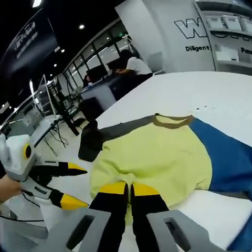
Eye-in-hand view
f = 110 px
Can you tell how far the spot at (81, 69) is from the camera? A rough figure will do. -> ~4.4m
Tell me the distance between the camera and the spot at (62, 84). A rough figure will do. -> ~4.9m
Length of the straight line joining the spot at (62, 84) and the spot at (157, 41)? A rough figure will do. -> ~5.1m
